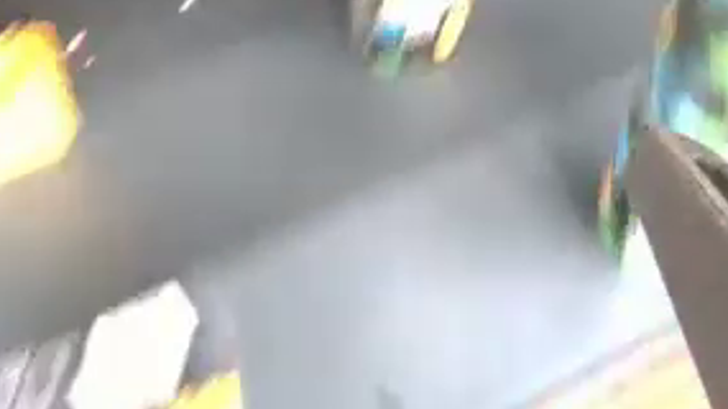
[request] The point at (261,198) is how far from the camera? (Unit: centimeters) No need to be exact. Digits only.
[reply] 43
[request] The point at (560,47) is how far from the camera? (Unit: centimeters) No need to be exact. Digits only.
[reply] 53
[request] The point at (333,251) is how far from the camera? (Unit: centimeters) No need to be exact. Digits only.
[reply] 41
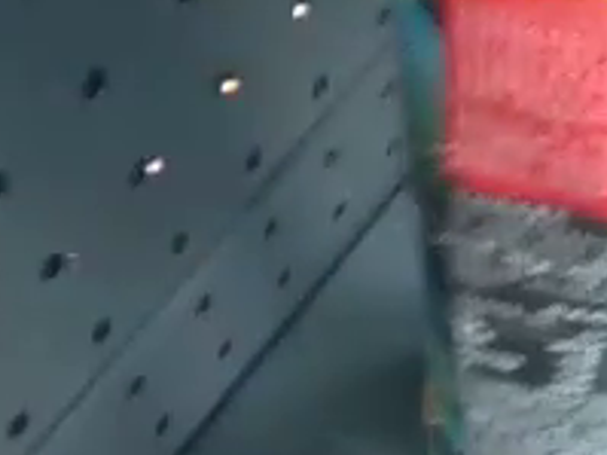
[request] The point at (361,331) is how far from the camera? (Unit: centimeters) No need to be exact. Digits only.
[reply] 27
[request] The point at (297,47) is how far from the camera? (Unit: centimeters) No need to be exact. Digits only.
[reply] 22
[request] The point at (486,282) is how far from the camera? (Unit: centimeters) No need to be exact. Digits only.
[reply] 15
